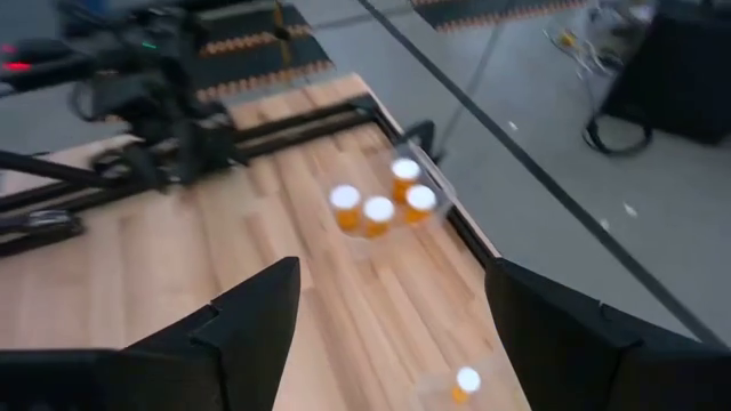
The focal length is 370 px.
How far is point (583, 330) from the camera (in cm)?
6.6
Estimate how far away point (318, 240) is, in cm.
62.5
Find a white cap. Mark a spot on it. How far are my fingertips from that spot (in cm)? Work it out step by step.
Where the fingertips would meet: at (400, 269), depth: about 10.9 cm
White cap: at (379, 206), depth: about 57.9 cm
Forward = object depth - fingertip depth = 57.9 - 10.9 = 47.0 cm
Right of the fingertips: about 1.3 cm
Down from the fingertips: about -1.9 cm
Straight-line distance = sqrt(forward^2 + right^2 + down^2) = sqrt(47.0^2 + 1.3^2 + (-1.9)^2) = 47.1 cm
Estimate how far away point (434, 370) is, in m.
0.499
